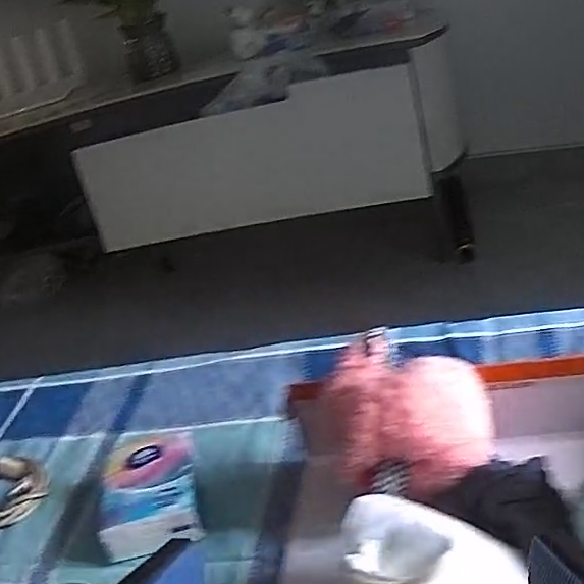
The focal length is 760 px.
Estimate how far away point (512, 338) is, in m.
0.49
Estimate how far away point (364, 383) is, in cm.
34.2
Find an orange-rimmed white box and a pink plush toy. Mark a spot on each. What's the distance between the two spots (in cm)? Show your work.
Orange-rimmed white box: pixel (555, 410), depth ~ 38.6 cm
Pink plush toy: pixel (420, 415), depth ~ 33.4 cm
Difference across the image ~ 7.4 cm
Depth difference = 38.6 - 33.4 = 5.2 cm
Distance = sqrt(difference across the image**2 + depth difference**2) = sqrt(7.4**2 + 5.2**2) = 9.0 cm
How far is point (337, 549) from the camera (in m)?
0.36
